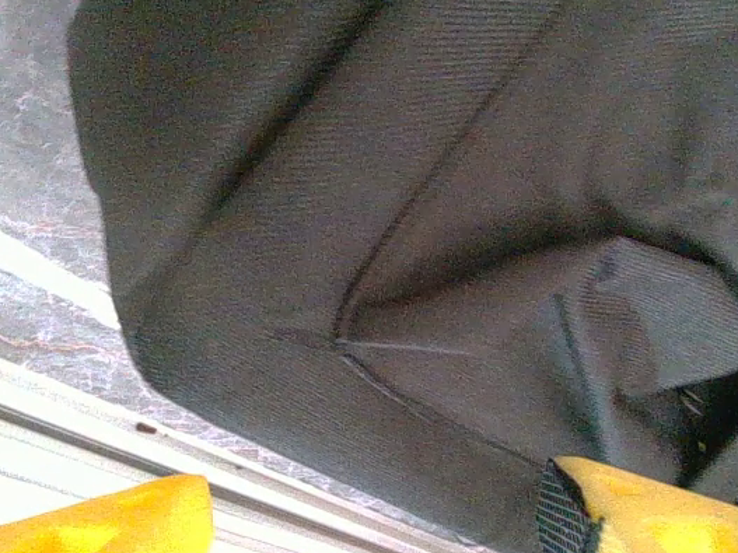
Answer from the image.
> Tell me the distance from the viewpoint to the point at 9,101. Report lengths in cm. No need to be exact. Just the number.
18
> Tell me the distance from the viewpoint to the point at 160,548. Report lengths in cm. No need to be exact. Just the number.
7
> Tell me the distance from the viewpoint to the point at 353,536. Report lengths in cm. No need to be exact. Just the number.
35
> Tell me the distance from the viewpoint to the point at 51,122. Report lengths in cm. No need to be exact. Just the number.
18
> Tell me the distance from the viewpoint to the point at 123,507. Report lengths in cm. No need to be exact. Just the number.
8
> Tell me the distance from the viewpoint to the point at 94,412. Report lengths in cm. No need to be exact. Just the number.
23
